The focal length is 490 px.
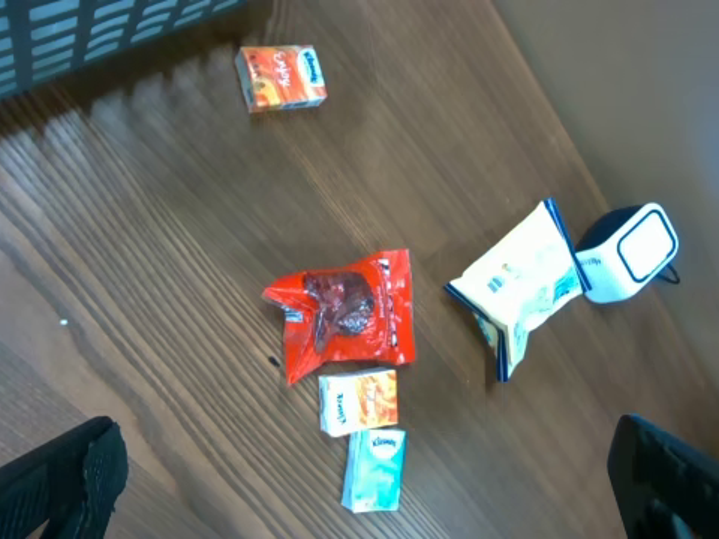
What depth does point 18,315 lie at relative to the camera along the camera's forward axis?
34.7cm

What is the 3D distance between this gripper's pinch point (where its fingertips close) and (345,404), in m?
0.351

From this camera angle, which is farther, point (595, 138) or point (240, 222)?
point (595, 138)

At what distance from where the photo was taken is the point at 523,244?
0.587 m

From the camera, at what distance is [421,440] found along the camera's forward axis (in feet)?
1.665

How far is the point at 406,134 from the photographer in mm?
538

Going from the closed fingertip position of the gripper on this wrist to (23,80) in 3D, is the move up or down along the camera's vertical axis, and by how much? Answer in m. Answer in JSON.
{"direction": "up", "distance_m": 0.156}

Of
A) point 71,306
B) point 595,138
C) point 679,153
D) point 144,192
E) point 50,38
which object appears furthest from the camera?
point 595,138

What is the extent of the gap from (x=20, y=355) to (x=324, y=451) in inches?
10.15

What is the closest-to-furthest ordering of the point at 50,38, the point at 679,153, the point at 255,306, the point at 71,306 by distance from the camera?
the point at 50,38, the point at 71,306, the point at 255,306, the point at 679,153

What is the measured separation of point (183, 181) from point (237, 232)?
6.1cm

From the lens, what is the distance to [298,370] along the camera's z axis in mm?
431

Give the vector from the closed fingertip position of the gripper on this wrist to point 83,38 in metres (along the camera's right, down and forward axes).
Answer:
(-0.172, -0.177, 0.206)

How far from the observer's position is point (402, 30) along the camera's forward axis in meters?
0.550

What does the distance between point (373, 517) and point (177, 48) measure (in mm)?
468

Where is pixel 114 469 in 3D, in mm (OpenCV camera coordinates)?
(-47, 38, 93)

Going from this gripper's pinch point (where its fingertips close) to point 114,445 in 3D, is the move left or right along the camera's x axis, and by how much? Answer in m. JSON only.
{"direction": "left", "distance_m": 0.048}

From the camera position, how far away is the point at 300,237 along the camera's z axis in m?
0.462

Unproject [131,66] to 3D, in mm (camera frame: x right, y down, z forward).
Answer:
(-188, -167, 400)

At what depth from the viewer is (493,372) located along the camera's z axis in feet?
1.860

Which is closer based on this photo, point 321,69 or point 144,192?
point 144,192

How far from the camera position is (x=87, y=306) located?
1.209ft

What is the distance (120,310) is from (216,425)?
0.400 ft

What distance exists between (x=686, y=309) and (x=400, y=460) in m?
0.580

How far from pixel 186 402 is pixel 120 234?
0.144 metres

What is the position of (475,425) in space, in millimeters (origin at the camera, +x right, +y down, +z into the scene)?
(131, 177, 546)

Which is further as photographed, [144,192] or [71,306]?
[144,192]
